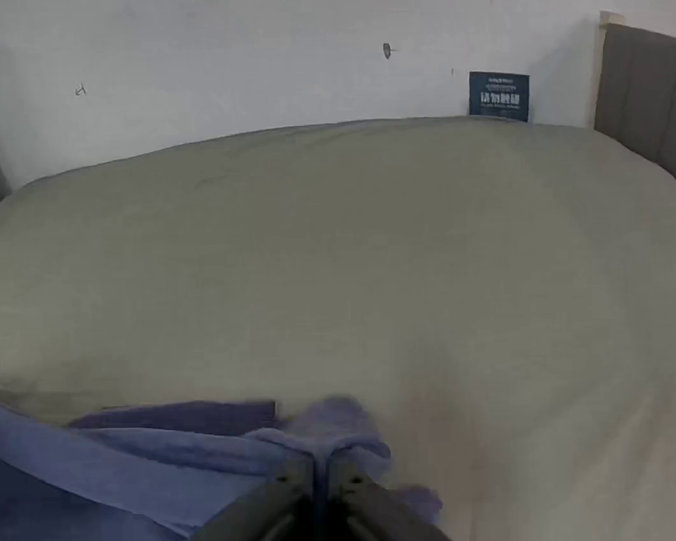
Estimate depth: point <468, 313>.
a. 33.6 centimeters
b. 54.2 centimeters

a

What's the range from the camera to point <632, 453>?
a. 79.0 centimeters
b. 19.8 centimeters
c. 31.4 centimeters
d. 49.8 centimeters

b

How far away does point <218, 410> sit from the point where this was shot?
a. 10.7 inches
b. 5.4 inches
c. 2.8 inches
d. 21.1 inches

a

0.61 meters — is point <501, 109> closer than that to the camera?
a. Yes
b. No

b

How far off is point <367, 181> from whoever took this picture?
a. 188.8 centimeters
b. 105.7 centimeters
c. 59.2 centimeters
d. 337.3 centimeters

c

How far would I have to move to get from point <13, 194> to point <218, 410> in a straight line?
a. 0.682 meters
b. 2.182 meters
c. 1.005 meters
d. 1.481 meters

d

